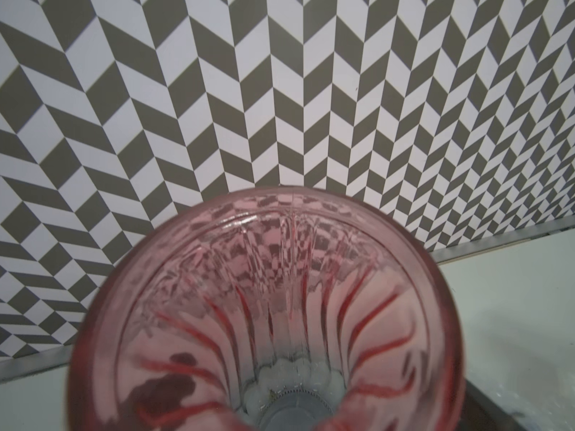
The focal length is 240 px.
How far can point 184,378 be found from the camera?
94mm

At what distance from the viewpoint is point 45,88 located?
177mm

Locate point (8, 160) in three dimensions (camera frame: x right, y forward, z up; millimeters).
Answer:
(-223, 193, 41)

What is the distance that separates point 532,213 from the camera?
450 millimetres

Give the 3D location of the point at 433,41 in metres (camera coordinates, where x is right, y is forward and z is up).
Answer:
(0.139, 0.234, 0.155)

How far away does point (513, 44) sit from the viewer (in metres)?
0.255

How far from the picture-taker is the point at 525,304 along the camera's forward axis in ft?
1.014

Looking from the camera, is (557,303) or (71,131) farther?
(557,303)

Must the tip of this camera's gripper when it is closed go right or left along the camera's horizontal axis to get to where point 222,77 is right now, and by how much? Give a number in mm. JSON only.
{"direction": "left", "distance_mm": 54}

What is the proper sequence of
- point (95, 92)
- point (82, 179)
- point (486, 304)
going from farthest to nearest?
point (486, 304)
point (82, 179)
point (95, 92)

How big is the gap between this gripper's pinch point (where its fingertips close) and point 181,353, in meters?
0.044

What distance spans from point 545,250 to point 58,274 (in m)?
0.667

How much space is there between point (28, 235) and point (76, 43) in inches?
6.79

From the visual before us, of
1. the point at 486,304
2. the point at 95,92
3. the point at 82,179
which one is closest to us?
the point at 95,92

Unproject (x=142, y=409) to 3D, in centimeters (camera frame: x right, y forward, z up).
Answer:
(-4.1, 6.6, -5.1)

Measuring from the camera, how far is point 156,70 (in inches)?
7.47

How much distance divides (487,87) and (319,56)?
0.209 metres

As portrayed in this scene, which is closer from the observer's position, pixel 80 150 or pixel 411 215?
pixel 80 150

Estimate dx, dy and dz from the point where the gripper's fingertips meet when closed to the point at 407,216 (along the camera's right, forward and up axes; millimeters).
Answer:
(181, 271, 52)

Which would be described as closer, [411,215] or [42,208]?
[42,208]

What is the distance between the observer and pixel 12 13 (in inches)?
6.00

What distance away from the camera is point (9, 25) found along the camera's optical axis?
0.155m

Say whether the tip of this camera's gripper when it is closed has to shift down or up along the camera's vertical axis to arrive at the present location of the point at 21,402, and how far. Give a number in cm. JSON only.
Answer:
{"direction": "down", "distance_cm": 12.0}

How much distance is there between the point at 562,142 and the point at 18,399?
745 millimetres

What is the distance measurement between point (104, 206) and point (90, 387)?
0.220 m

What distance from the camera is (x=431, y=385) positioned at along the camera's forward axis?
0.065 m

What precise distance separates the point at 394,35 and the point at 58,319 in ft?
1.525
